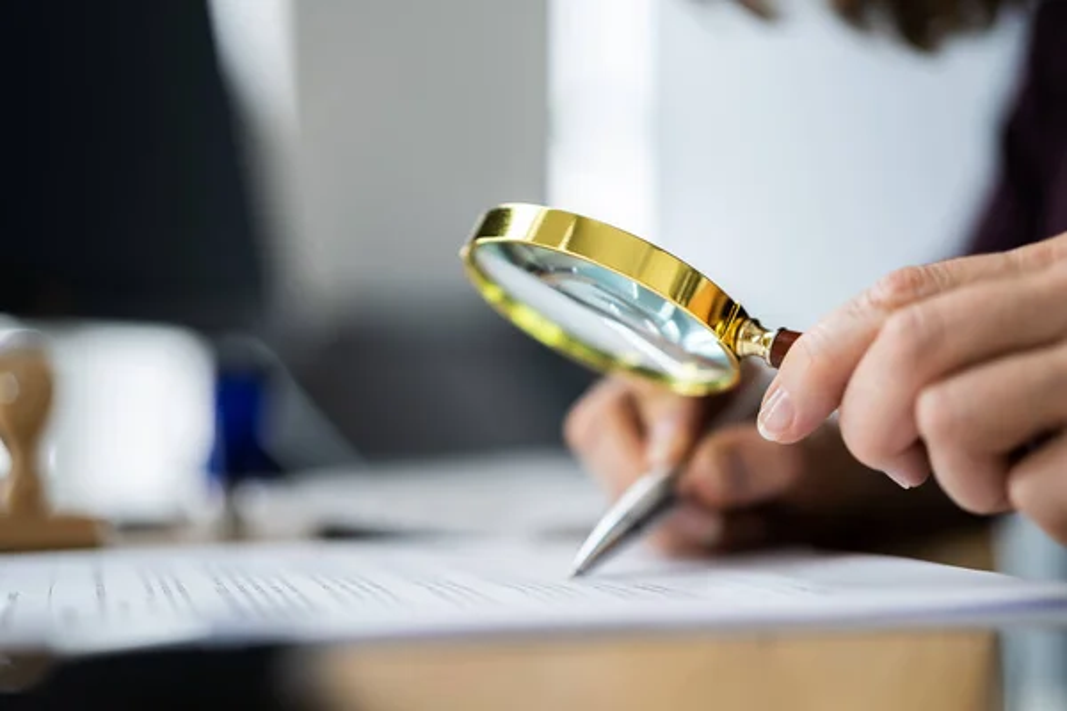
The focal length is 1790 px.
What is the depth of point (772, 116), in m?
1.063
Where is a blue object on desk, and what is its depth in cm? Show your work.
Position in the image: (240, 427)
Endpoints: (239, 482), (244, 365)
Span in the image = √((244 − 239)² + (482 − 365)²) = 117 px
Physical span ≈ 5.4 cm
Depth = focal length × physical span ÷ span in the image = 1790 × 5.4 ÷ 117 = 82.6 cm
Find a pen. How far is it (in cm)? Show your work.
Position in the image: (628, 518)
Endpoints: (571, 573), (678, 468)
Span in the image = √((678 − 571)² + (573 − 468)²) = 150 px
Physical span ≈ 4.5 cm
Depth = focal length × physical span ÷ span in the image = 1790 × 4.5 ÷ 150 = 53.7 cm
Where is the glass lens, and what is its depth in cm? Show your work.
Position in the image: (607, 311)
Endpoints: (477, 247), (733, 374)
Span in the image = √((733 − 477)² + (374 − 247)²) = 286 px
Physical span ≈ 7.5 cm
Depth = focal length × physical span ÷ span in the image = 1790 × 7.5 ÷ 286 = 46.9 cm
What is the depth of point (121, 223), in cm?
86.6
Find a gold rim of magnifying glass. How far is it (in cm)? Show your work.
Position in the image: (628, 267)
Endpoints: (475, 231), (767, 352)
Span in the image = √((767 − 475)² + (352 − 231)²) = 316 px
Physical span ≈ 7.5 cm
Depth = focal length × physical span ÷ span in the image = 1790 × 7.5 ÷ 316 = 42.5 cm
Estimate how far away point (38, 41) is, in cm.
84.1
